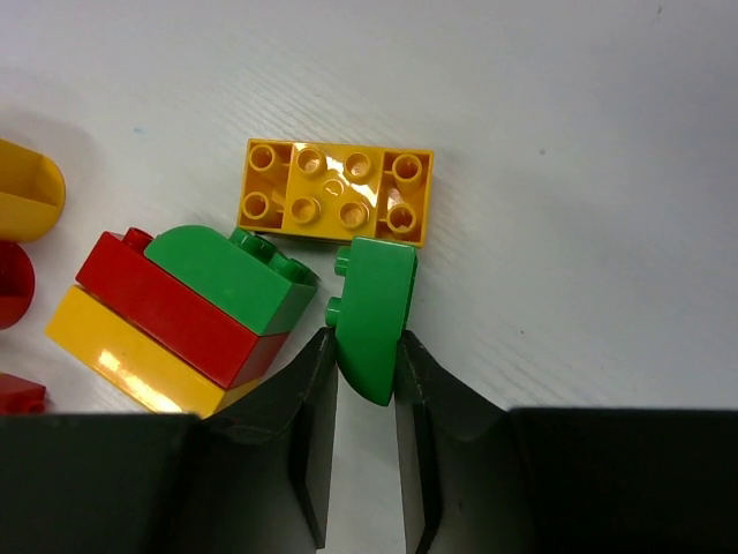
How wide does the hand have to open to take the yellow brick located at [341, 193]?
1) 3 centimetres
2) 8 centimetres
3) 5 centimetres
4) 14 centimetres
1)
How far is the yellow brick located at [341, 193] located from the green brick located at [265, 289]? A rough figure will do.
4 centimetres
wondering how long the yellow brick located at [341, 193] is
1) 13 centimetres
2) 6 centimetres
2)
